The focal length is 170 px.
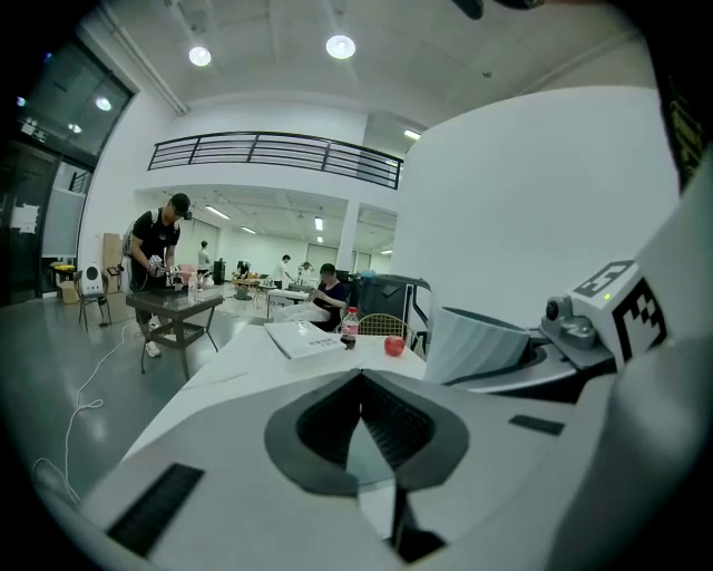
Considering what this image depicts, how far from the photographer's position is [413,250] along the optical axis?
7.629 feet

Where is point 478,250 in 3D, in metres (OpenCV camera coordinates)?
(1.058, -0.315, 1.271)

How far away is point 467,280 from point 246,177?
378.9cm

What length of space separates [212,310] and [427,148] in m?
3.587

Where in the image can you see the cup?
(480,340)

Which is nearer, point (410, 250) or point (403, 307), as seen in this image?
point (403, 307)

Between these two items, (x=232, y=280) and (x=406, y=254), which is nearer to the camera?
(x=406, y=254)

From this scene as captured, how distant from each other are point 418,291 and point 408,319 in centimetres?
27.6

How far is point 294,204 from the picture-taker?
363.7cm

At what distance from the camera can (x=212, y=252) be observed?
475.0 centimetres

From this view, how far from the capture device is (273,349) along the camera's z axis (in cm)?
50.8

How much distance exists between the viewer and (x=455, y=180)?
1577mm

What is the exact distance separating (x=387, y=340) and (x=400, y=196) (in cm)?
315.4

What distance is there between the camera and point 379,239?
5095 mm

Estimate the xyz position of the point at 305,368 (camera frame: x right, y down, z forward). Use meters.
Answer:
(-0.148, 0.236, 0.442)

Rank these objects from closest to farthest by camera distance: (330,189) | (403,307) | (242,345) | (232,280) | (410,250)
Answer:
(242,345), (403,307), (410,250), (330,189), (232,280)

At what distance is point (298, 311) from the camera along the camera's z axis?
5.636 ft

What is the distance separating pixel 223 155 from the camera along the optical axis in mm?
2400
